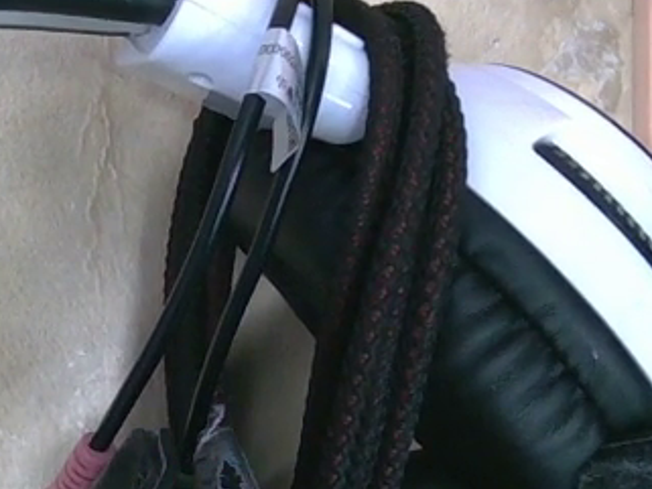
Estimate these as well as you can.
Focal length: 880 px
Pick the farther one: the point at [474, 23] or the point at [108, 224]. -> point at [474, 23]
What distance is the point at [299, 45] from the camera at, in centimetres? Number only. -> 12.5
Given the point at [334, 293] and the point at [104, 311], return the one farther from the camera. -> point at [104, 311]
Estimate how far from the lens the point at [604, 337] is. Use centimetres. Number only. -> 12.6
